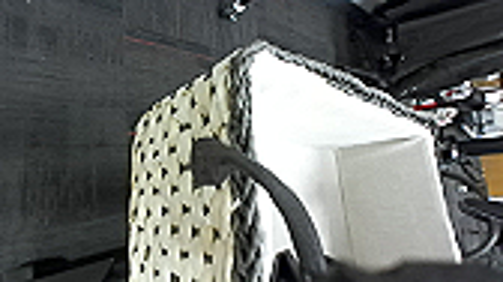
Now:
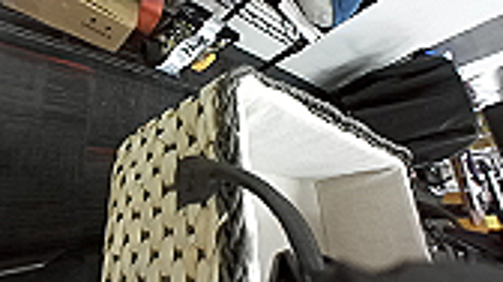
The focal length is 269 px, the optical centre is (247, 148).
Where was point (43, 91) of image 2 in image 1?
out of view
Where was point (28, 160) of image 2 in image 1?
[71, 42]
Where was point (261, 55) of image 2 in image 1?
out of view
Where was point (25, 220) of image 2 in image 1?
[75, 98]
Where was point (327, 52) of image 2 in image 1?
out of view
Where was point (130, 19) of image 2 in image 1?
out of view
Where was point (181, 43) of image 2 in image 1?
out of view
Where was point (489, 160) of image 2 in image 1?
out of view
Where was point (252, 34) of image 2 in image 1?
out of view
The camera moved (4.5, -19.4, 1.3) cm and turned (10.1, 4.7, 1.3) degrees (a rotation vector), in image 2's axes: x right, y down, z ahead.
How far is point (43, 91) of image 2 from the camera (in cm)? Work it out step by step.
Same point in image 1: out of view, so can't triangulate
Depth ≈ 83.6 cm
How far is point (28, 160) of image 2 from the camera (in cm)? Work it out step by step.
Same point in image 1: (71, 42)
Lens distortion: small
With the camera's turn undone = (71, 42) rotated by (-10.1, -4.7, -1.3) degrees = (46, 93)
Disparity in y = 93 − 160 = -67 px
Pixels from centre = 93 − 148 = -55 px
Depth = (focal length × move down − pixels from centre × move ahead) ÷ disparity = (269 × (-19.4) − (-55) × 1.3) ÷ (-67) = (-5218.6 − (-71.5)) ÷ (-67) = -5147.1 ÷ (-67) = 76.8 cm
